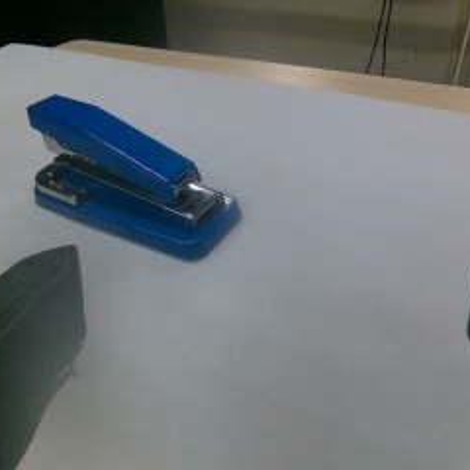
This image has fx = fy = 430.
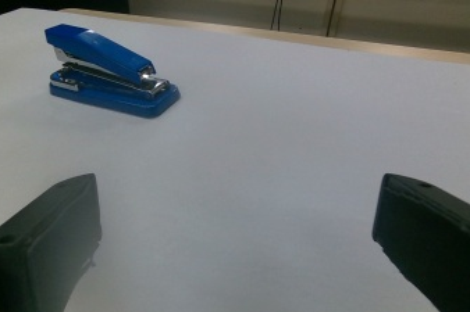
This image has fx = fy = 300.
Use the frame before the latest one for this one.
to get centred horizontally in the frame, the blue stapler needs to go right.
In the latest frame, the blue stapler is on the left.
